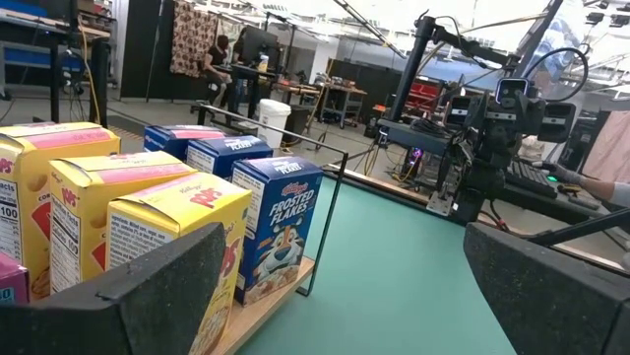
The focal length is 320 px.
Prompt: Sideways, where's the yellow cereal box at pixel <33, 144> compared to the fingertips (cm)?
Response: left by 18.1 cm

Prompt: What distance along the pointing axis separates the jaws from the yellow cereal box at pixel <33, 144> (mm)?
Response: 89 mm

